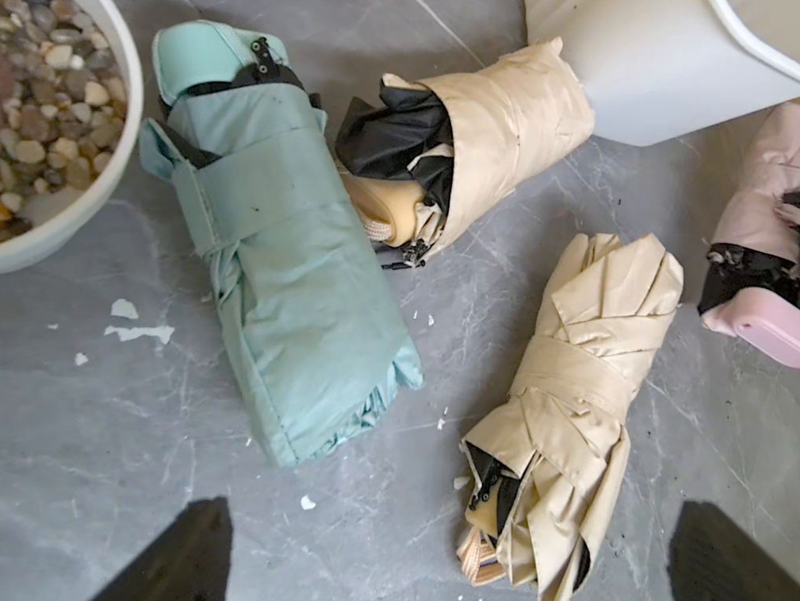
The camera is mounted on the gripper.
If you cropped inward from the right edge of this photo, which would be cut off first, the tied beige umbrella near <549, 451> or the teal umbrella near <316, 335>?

the tied beige umbrella

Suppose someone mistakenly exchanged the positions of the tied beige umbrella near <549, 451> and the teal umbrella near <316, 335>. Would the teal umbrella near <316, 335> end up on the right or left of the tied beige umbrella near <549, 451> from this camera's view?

right

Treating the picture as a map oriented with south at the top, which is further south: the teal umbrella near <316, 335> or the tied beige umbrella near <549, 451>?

the teal umbrella

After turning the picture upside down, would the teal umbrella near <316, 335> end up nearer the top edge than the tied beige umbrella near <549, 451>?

no

